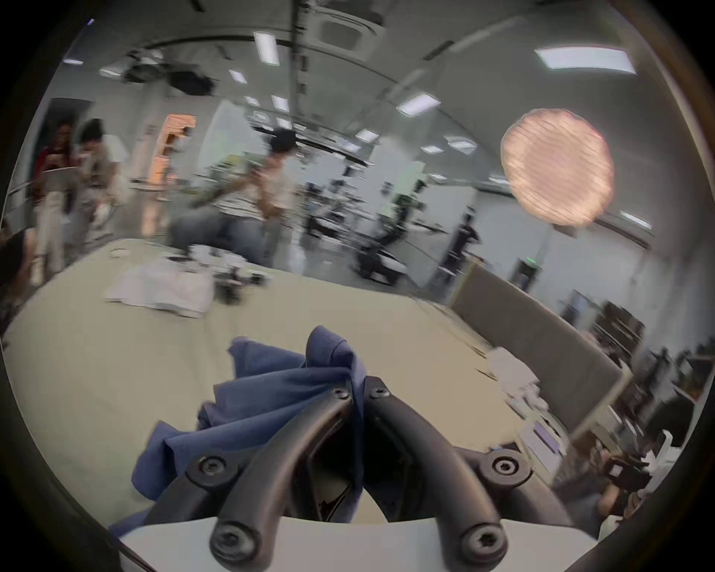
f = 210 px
Query: Ranking the point at (x=281, y=256) and the point at (x=494, y=320) by distance from the camera, which comes out farther?
Result: The point at (x=281, y=256)
Query: What's the camera's distance to the point at (x=474, y=161)? No need to be exact. Don't use digits.
Result: Six hundred fifty centimetres
Query: Which is closer to the camera if you compare the point at (x=407, y=143) and the point at (x=457, y=299)?
Result: The point at (x=457, y=299)
Query: Work out how far the point at (x=336, y=237) is from the camera's viewpoint. No need to be exact. Don't use digits.
Result: Four hundred two centimetres
Query: how far between the point at (x=494, y=320) and the point at (x=474, y=161)
No need to be exact. Don't use digits.
Result: Eight hundred thirty-eight centimetres
